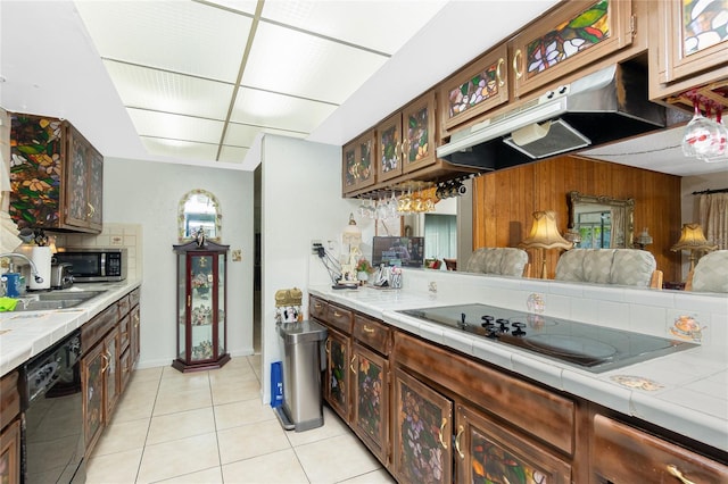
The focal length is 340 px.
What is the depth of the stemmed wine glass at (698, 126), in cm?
102.9
